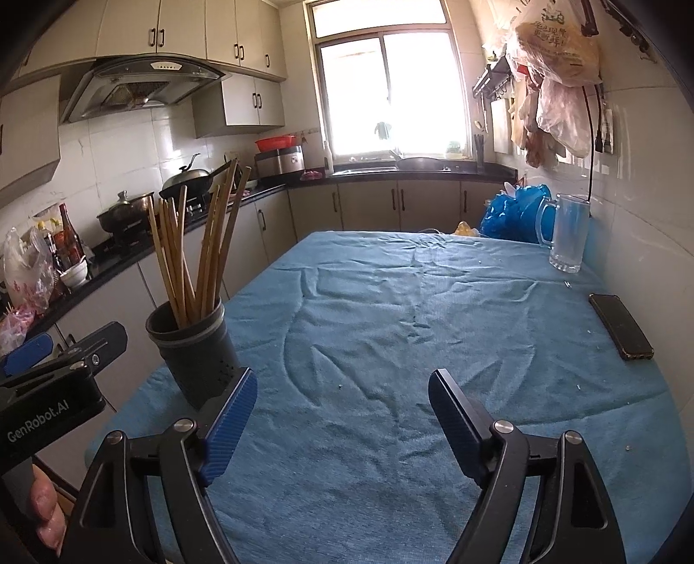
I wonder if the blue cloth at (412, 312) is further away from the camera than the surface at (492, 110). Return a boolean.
False
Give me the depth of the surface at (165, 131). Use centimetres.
112.5 cm.
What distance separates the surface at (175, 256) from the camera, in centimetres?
23.7 cm.
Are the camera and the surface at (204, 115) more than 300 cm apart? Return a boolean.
False
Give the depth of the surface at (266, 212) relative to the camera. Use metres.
1.448 m.
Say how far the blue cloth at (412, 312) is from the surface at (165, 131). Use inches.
69.5 in.
